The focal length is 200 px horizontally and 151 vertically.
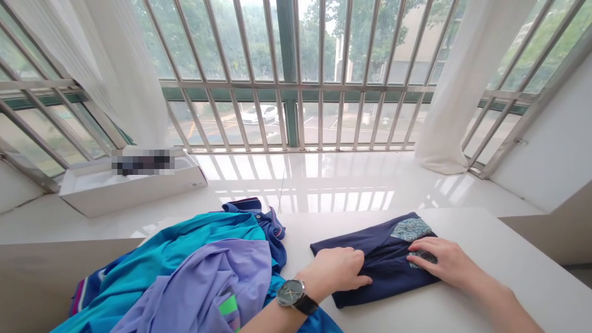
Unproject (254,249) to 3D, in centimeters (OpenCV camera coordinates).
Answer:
(-7.7, 20.7, 37.8)

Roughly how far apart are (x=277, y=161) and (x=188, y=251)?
0.91 m

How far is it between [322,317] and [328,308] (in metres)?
0.02

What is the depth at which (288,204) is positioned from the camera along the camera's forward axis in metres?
1.54

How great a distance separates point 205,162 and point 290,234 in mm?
1206

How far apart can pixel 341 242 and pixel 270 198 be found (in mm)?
1119

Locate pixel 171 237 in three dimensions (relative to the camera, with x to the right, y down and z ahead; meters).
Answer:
(-0.237, 0.183, 0.417)

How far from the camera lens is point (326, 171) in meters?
1.28

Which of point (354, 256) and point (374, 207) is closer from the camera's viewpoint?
point (354, 256)

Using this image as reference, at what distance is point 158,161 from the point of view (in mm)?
905

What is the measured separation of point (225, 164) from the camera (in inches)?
50.86

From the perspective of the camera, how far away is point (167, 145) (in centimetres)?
114.2

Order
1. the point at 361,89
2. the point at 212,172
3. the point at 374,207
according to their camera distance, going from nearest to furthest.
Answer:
the point at 361,89
the point at 212,172
the point at 374,207

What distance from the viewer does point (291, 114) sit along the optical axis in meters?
1.10

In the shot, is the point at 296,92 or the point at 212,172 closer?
the point at 296,92

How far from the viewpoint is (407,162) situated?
44.64 inches

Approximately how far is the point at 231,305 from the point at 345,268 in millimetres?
169

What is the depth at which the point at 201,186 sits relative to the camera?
34.20 inches

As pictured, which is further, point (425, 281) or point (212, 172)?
point (212, 172)

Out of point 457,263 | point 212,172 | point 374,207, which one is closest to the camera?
point 457,263

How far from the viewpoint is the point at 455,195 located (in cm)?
97.3

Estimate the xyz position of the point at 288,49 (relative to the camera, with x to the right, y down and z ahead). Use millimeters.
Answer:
(-20, -631, 899)

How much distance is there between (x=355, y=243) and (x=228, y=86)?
0.98m
